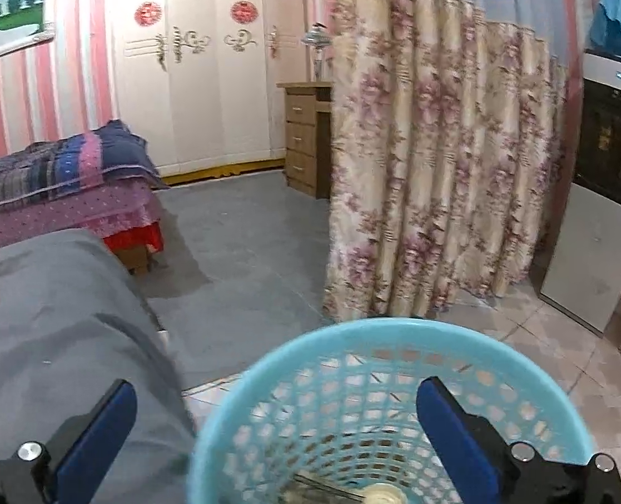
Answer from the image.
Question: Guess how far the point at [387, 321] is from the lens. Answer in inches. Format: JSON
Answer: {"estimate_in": 10.3}

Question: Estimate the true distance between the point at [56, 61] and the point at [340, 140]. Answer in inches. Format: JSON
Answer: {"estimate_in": 114.0}

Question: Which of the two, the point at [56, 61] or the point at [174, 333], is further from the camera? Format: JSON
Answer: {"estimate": "point at [56, 61]"}

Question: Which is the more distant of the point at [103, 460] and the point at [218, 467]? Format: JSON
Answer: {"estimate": "point at [218, 467]"}

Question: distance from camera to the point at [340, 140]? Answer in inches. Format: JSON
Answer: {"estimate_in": 29.3}

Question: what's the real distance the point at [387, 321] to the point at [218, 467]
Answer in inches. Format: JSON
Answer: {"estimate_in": 6.5}

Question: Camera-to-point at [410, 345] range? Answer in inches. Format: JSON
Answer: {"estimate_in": 10.4}

